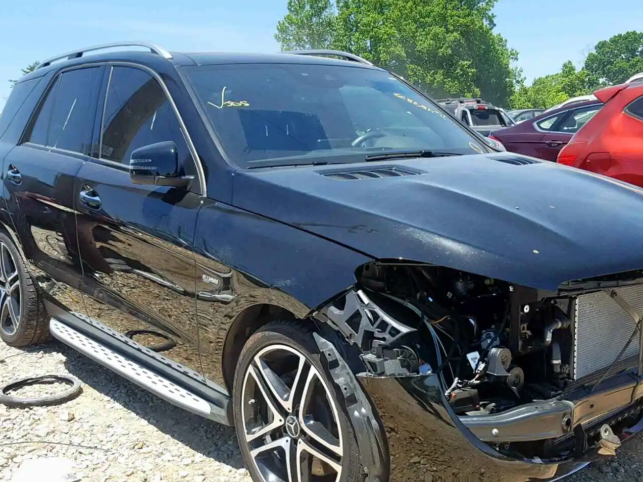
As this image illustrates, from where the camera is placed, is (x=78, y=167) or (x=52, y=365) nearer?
(x=78, y=167)

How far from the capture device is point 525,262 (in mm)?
2226

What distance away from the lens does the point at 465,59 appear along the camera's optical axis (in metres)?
69.3

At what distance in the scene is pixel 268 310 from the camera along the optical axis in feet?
9.34

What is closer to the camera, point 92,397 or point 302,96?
point 302,96

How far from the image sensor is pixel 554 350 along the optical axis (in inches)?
95.7

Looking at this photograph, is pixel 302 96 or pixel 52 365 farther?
pixel 52 365

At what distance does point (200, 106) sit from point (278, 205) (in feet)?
2.72

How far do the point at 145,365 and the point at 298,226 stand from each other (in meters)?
1.41

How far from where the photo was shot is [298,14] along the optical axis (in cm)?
7561

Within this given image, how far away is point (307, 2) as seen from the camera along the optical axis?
246 feet

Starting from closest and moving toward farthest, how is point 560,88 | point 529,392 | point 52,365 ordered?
point 529,392
point 52,365
point 560,88

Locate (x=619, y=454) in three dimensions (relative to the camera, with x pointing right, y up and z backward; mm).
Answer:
(1416, -1015, -3296)

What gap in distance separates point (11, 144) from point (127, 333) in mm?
2092

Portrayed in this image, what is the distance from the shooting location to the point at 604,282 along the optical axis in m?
2.35

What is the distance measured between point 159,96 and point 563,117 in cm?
724

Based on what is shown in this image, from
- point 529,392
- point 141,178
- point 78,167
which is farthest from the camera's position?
point 78,167

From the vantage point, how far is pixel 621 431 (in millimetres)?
2774

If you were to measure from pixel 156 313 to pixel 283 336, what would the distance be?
99 cm

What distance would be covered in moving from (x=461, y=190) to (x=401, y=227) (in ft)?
1.45

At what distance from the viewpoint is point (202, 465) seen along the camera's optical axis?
3401 millimetres

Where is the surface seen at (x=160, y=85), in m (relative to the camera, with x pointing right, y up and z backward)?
(-0.79, 0.77, -3.54)

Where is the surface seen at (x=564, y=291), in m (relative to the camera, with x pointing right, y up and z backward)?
(0.79, -0.17, -2.27)
